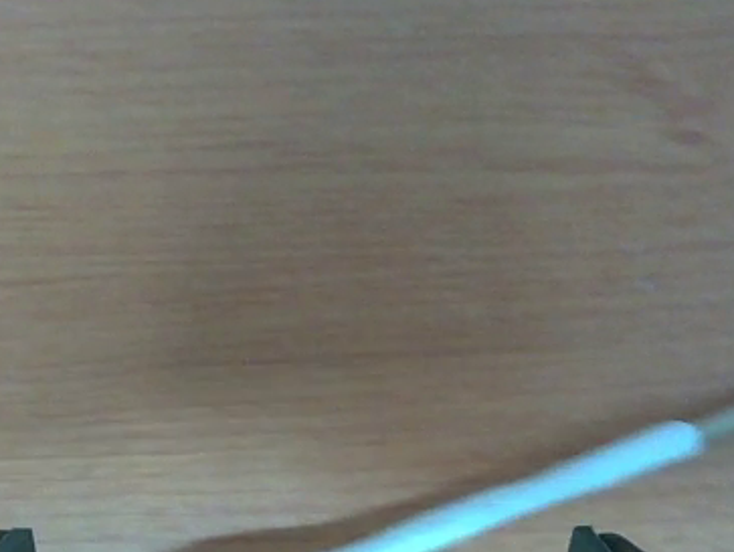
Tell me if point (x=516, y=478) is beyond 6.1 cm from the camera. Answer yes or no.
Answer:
yes
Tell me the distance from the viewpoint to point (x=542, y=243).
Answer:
12.1 cm
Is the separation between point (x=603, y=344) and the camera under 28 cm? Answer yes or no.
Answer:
yes
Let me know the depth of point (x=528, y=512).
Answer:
12.2 cm
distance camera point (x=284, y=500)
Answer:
12.1 cm
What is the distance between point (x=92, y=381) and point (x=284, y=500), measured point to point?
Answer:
3.5 cm
